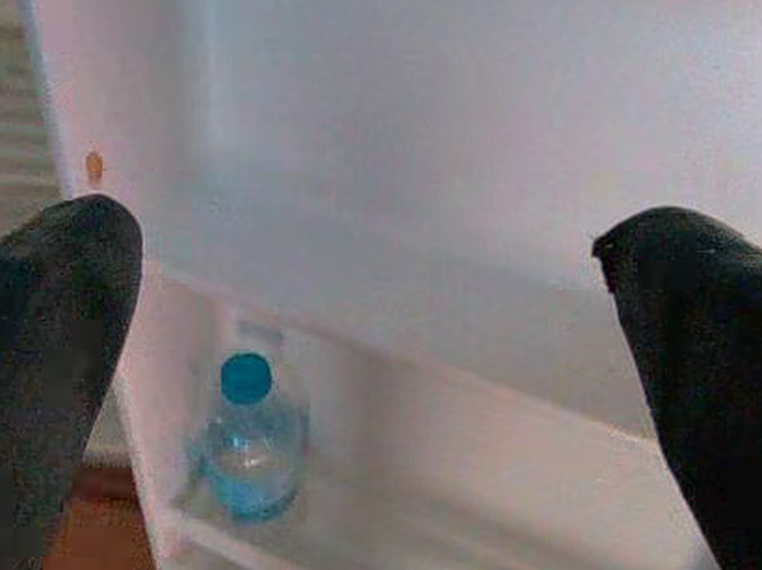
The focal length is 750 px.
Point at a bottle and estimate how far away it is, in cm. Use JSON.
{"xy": [255, 442], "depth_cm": 45.8}
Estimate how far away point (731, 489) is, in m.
0.075
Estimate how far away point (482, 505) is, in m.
0.449
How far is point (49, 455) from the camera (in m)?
0.074
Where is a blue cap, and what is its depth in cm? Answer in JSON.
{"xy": [246, 377], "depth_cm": 43.3}
